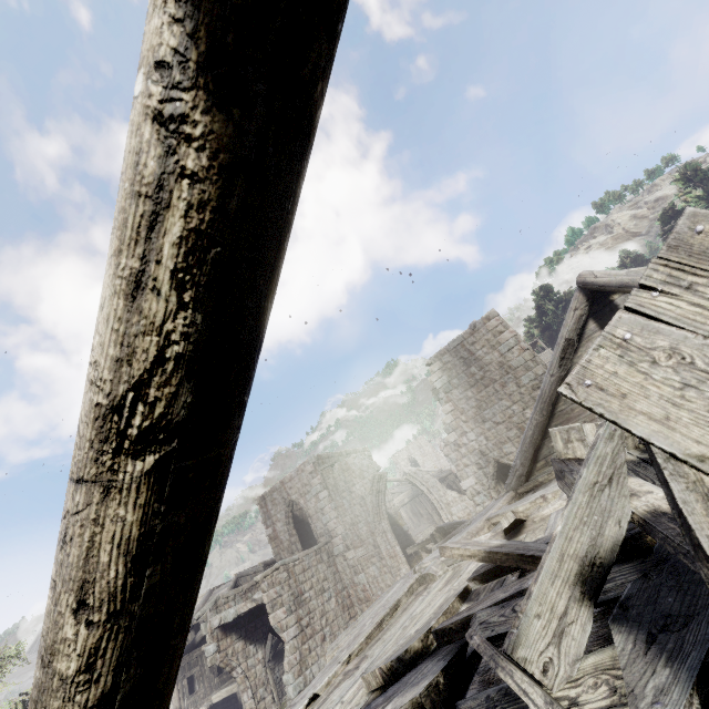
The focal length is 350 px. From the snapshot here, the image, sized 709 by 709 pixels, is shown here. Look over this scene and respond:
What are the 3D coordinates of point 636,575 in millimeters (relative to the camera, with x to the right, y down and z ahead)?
(1342, 1052, 1688)

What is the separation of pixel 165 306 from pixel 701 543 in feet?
4.07

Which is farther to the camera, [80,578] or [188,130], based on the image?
[80,578]

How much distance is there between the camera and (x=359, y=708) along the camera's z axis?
2580 millimetres

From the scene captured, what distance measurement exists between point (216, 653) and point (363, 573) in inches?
291

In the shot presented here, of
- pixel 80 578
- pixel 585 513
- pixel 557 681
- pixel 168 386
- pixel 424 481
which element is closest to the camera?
pixel 168 386

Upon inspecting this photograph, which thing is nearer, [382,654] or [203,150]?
[203,150]

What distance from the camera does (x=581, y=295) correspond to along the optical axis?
818 cm

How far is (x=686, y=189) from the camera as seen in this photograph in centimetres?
3666

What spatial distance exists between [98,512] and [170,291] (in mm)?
612

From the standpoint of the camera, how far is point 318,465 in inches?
835

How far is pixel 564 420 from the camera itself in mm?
8414

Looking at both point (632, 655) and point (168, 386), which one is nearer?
point (168, 386)

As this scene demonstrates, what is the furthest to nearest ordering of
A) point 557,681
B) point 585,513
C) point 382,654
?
point 382,654 → point 585,513 → point 557,681

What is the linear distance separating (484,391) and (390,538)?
9097mm

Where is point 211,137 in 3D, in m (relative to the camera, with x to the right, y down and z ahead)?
(-0.32, -0.49, 0.79)

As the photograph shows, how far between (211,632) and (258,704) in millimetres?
3663

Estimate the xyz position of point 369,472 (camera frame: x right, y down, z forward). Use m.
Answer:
(0.82, 6.48, 19.48)

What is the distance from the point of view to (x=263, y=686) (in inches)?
636

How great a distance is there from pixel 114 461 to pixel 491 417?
17037mm

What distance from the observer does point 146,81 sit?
0.78m

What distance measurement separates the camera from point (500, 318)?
16625 millimetres

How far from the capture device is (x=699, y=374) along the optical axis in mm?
750
